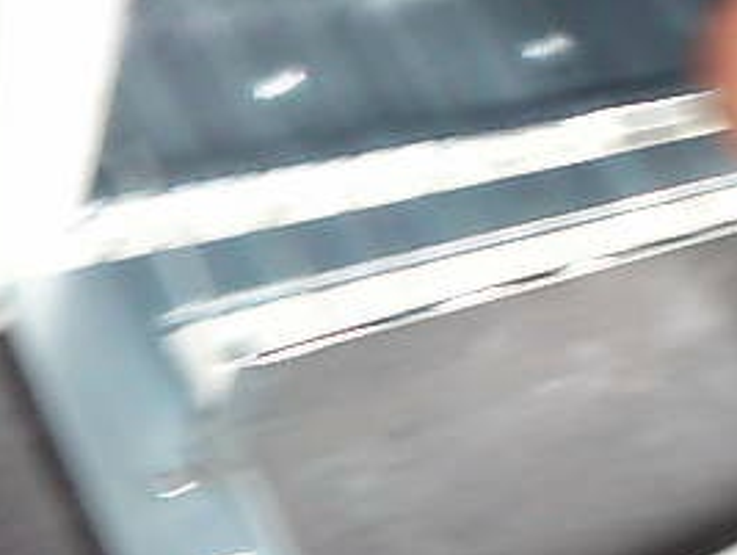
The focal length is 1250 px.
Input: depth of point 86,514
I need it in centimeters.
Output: About 31.5 cm from the camera.
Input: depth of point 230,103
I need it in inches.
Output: 15.3 in from the camera.
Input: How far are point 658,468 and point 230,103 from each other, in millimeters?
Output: Straight line: 170 mm.
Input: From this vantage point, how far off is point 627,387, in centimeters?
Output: Its depth is about 38.8 cm.
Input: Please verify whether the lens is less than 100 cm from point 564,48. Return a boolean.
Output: True
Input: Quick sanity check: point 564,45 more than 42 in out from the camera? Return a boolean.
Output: False
